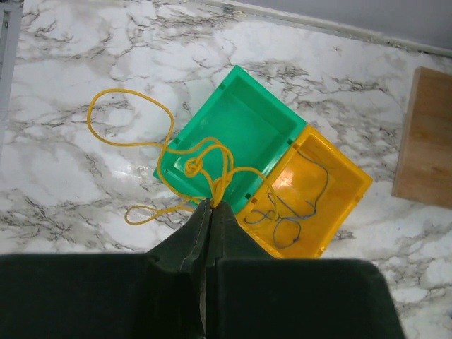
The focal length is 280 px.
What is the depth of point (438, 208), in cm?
47.0
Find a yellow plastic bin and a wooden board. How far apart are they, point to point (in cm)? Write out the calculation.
Yellow plastic bin: at (313, 172), depth ~ 43.8 cm
Wooden board: at (422, 180), depth ~ 45.3 cm
Gap across the image ~ 18.8 cm
Depth gap = 45.3 - 43.8 = 1.5 cm
Straight-line distance = sqrt(gap across the image**2 + depth gap**2) = sqrt(18.8**2 + 1.5**2) = 18.9 cm
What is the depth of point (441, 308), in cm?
46.8
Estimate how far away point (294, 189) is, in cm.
43.5
